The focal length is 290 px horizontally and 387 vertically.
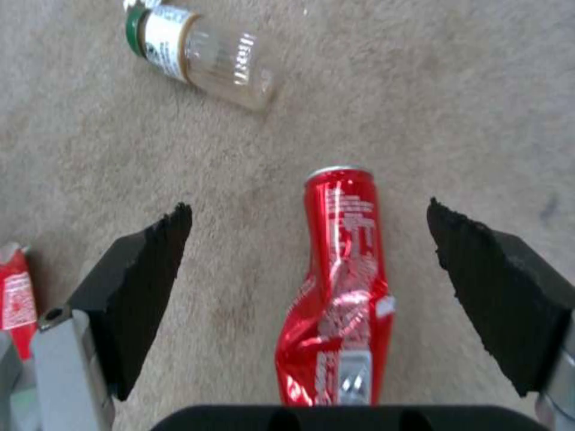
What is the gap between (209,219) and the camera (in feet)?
0.865

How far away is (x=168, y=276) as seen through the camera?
107 millimetres

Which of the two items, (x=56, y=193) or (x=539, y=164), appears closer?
(x=539, y=164)

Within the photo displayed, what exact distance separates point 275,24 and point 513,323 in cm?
28.7

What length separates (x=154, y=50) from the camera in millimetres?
273

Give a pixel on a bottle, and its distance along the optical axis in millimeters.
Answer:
(197, 54), 273 millimeters

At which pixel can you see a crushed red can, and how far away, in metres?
[341, 281], 0.188 metres

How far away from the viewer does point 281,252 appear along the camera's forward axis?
0.789 feet

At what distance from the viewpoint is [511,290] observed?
0.082 metres

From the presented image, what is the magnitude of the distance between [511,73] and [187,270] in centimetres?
29.4

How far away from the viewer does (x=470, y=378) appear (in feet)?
0.622

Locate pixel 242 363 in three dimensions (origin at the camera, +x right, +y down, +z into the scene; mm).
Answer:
(-36, 87, 227)

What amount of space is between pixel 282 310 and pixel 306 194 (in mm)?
72

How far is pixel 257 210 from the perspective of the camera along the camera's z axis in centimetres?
25.5

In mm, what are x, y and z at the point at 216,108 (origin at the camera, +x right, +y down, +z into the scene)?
(-73, -80, 292)

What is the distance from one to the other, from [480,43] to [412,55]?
0.053 metres

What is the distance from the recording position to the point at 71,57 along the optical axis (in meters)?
0.365

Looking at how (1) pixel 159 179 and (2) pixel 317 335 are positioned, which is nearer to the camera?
(2) pixel 317 335
